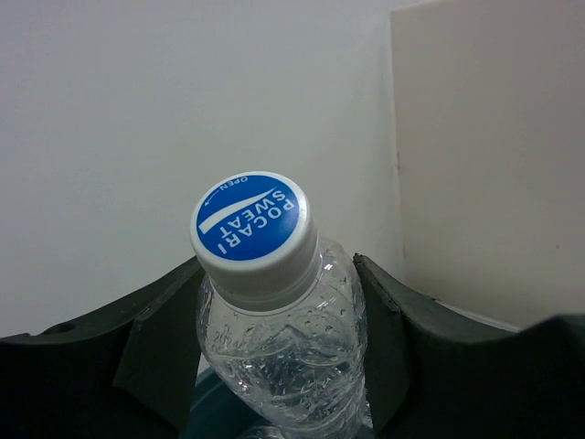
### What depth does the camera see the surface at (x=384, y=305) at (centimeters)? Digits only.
9.5

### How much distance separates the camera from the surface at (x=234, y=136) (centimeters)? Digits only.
40.9

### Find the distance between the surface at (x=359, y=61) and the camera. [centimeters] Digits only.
57.2

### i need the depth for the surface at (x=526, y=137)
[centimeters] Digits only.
56.4

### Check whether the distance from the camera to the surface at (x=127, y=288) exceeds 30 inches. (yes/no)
No

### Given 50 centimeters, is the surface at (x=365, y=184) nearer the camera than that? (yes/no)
No

